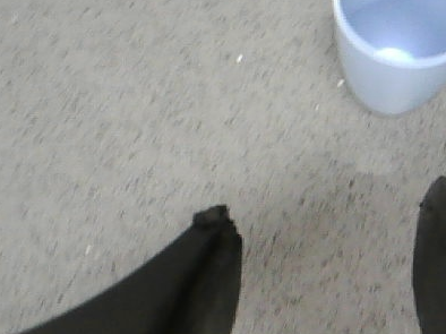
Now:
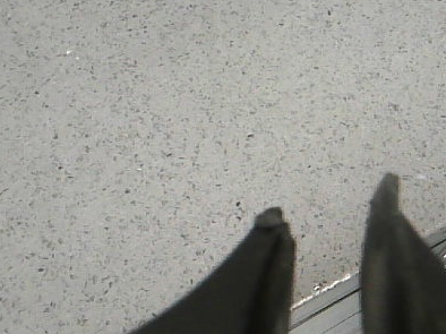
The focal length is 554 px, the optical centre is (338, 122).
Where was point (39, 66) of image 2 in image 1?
[58, 271]
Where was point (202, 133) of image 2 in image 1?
out of view
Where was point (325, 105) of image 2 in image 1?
[350, 304]
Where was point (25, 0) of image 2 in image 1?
[38, 190]
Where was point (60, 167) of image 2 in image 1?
out of view
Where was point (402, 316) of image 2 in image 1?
on the gripper
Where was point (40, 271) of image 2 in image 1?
out of view
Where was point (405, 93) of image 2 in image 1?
hidden
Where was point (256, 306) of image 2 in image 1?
on the gripper
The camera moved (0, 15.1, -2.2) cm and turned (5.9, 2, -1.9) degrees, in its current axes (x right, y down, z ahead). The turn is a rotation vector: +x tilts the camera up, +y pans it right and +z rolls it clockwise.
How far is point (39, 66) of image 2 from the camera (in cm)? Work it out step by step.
Match in image 1: (58, 271)
Lens distortion: small
Corrected for the turn = (58, 271) rotated by (-5.9, -2, 1.9) degrees = (17, 327)
Disparity in y = 327 - 66 = 261 px
Pixels from centre = 327 - 122 = 205 px
Depth = (focal length * move down - pixels from centre * move ahead) / disparity = (554 * 15.1 - 205 * (-2.2)) / 261 = (8365.4 - (-451)) / 261 = 8816.4 / 261 = 33.8 cm
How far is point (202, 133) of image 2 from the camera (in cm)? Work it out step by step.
Match in image 1: out of view, so can't triangulate
Estimated depth ≈ 32.5 cm
